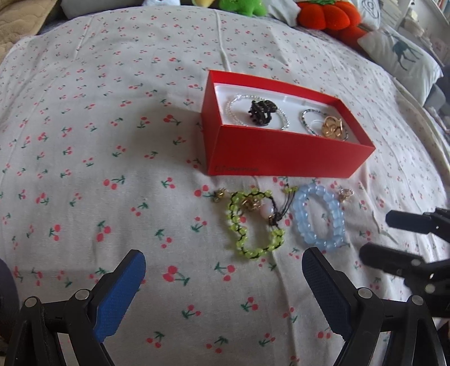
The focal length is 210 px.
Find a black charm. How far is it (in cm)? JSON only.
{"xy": [261, 109], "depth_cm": 17.1}
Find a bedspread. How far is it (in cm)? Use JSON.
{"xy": [102, 154], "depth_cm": 16.7}
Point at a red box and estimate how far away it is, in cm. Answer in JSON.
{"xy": [236, 150], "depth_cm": 16.1}
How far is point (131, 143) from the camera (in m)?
0.180
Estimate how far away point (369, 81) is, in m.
0.426
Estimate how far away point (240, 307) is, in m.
0.126
